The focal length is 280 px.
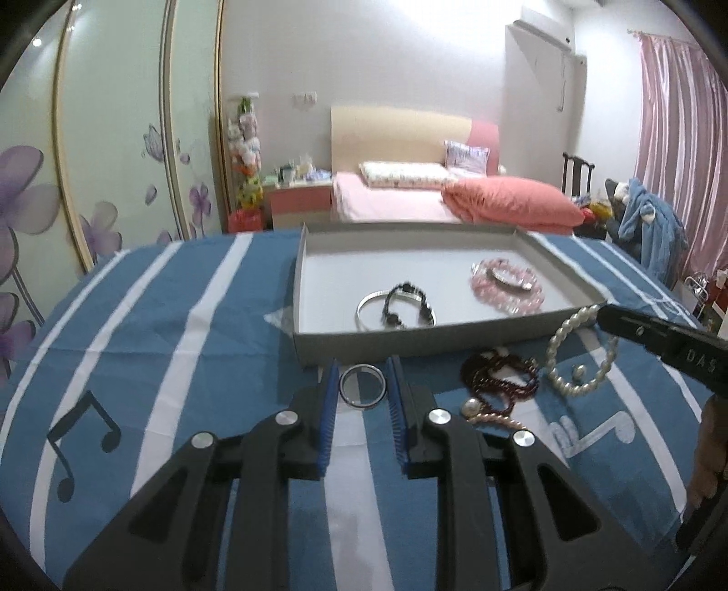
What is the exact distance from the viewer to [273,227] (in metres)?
2.024

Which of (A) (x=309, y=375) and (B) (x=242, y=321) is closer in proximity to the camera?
(A) (x=309, y=375)

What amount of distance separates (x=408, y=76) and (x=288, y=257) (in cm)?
222.9

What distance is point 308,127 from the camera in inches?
72.98

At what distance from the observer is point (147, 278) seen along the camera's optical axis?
11.74 inches

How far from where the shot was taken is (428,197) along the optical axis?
1637 mm

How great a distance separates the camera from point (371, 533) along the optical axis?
107 mm

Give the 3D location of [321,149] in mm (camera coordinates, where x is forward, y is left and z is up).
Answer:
(1974, 332, 1156)

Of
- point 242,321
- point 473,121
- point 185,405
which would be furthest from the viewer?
point 473,121

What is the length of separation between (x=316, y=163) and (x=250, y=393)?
2186mm

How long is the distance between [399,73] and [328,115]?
2.225 feet

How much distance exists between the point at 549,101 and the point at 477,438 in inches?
129.41

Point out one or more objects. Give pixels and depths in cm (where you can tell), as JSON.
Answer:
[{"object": "blue striped worktop cloth", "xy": [181, 328], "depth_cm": 22.7}, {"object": "silver ring", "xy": [362, 387]}, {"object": "black bead bracelet", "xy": [406, 304]}]

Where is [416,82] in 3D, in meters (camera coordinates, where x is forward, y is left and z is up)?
(1.738, -0.426, 1.718)

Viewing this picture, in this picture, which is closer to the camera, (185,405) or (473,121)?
(185,405)

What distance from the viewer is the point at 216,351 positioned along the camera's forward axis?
208 mm

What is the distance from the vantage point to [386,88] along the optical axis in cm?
174.9

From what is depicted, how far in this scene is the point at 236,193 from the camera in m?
1.935
